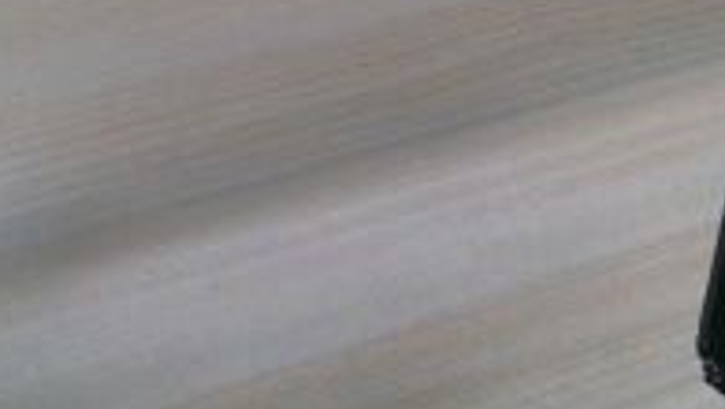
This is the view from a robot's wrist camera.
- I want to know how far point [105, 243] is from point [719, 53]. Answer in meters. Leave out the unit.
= 0.130
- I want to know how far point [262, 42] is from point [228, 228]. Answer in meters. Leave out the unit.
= 0.040
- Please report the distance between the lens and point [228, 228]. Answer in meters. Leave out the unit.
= 0.139
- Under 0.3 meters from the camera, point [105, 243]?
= yes
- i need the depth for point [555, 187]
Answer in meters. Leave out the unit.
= 0.156
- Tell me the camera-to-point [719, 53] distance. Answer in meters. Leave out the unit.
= 0.178
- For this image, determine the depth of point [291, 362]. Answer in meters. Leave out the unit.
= 0.132
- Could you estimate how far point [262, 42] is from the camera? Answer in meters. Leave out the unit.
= 0.157
